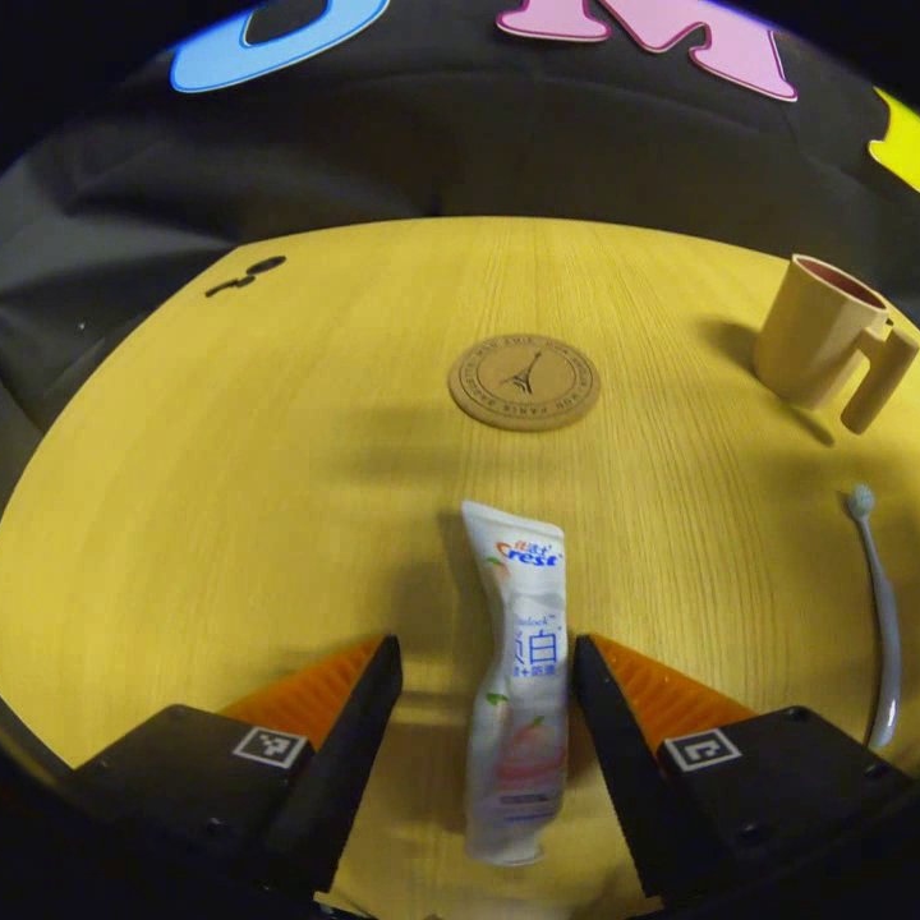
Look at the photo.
Question: Rebuilding this photo as paper cutout layers, should the toothpaste be placed in front of the tan cup?
Answer: yes

Question: If the tan cup were nudged slightly to the right in the image, would the gap between it and the toothpaste in the photo shrink?
Answer: no

Question: If the tan cup gets towed away from the middle of the image, which side goes first, right or left?
Answer: right

Question: Which of the toothpaste or the tan cup would a wiper moving downward from the image's top border reach sooner?
Answer: the tan cup

